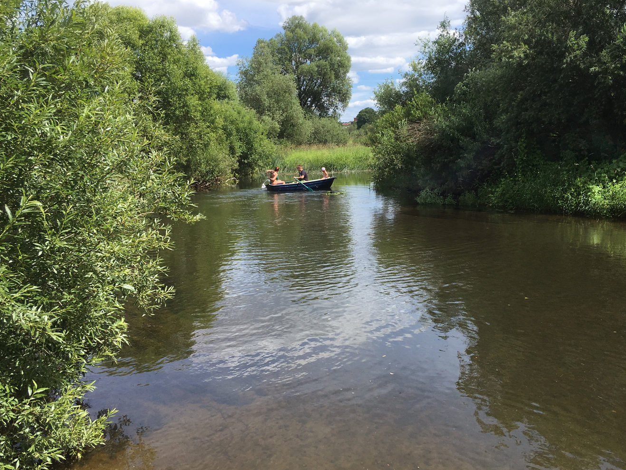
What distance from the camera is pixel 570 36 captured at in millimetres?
15843

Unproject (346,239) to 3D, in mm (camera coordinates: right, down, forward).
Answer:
(1029, 137, 15380)

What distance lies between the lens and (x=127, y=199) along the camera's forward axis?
5209mm

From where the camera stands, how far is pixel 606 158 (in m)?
17.8

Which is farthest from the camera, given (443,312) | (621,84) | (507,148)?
(507,148)

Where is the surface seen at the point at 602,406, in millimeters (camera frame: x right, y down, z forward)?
(3095, 1828, 5267)

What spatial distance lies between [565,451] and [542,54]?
16304 millimetres

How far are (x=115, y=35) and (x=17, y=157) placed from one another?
256 centimetres

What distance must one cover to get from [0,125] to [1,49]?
1.79 ft

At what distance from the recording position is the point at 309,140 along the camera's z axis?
57495mm

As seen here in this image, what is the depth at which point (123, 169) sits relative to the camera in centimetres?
525

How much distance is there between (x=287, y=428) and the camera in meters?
5.24

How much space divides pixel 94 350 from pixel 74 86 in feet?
10.2

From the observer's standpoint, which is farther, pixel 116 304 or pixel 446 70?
pixel 446 70

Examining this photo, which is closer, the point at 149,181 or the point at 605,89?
the point at 149,181

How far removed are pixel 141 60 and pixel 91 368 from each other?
89.8 feet

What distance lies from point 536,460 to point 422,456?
102 cm

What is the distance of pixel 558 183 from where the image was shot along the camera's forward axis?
18661mm

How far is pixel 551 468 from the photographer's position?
437 cm

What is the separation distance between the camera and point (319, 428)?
5.22 meters

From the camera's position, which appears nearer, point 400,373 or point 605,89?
point 400,373

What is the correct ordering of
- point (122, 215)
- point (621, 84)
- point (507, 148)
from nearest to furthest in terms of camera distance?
point (122, 215) → point (621, 84) → point (507, 148)

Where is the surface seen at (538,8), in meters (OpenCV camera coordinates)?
(8.25, -8.29, 17.84)
